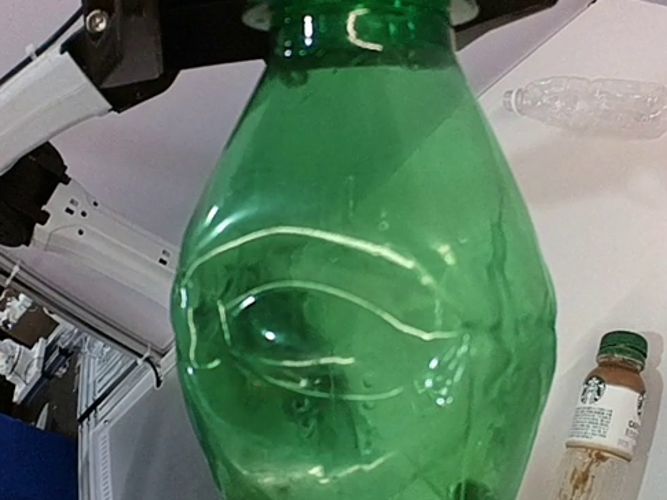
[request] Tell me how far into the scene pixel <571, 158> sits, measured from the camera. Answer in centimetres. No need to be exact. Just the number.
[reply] 48
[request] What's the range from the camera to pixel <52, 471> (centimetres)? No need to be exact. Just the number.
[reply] 95
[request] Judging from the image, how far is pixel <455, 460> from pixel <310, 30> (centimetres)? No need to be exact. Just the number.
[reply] 5
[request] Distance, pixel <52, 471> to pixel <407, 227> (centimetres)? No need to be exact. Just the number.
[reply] 128
